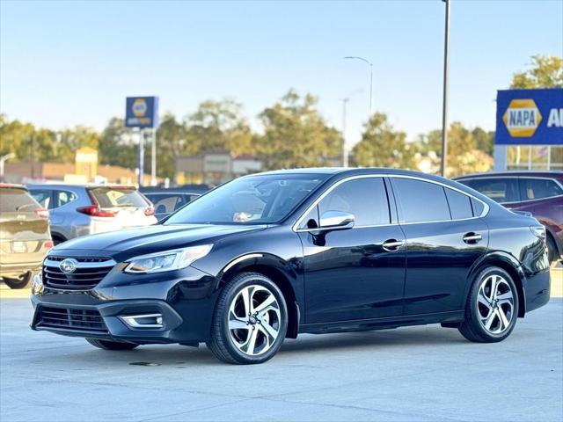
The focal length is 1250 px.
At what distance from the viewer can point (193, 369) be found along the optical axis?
909 cm

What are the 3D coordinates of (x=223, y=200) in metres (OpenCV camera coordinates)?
(-0.49, -0.09, 10.48)

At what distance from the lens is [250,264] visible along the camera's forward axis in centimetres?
934

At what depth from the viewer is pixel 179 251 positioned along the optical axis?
9.12 m

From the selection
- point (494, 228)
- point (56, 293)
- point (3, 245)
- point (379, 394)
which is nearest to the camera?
point (379, 394)

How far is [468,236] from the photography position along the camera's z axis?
1078 cm

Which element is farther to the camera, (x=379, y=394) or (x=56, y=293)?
(x=56, y=293)

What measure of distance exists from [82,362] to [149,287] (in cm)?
100

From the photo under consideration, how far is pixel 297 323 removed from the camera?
959 centimetres

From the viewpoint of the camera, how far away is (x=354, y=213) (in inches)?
401

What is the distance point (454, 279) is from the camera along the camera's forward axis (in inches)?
418

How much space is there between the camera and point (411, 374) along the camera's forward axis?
29.3 ft

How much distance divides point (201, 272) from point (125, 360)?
3.77 ft

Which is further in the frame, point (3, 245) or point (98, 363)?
point (3, 245)

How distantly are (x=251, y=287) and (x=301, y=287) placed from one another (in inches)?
18.2

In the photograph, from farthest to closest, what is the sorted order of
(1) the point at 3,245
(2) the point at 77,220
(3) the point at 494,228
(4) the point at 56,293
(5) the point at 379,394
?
(2) the point at 77,220 > (1) the point at 3,245 > (3) the point at 494,228 > (4) the point at 56,293 > (5) the point at 379,394

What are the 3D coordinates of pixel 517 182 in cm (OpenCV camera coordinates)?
(395, -48, 2095)

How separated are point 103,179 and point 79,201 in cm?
428

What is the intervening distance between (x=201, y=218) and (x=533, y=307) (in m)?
3.24

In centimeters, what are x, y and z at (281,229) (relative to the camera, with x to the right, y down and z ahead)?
(0, 15, 962)

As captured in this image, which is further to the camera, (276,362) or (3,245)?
(3,245)

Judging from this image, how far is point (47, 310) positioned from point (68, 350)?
947 millimetres

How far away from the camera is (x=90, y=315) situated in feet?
30.2
